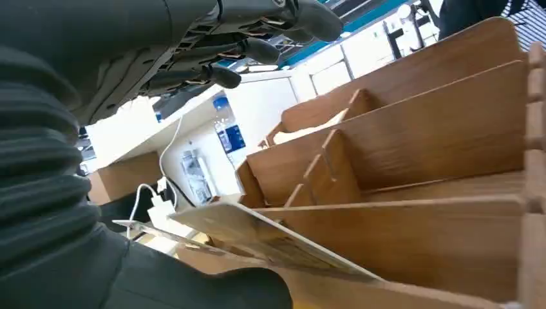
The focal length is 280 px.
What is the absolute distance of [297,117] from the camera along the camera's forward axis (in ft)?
0.861

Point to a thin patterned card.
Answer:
(270, 238)

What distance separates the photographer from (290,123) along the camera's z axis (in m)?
0.269
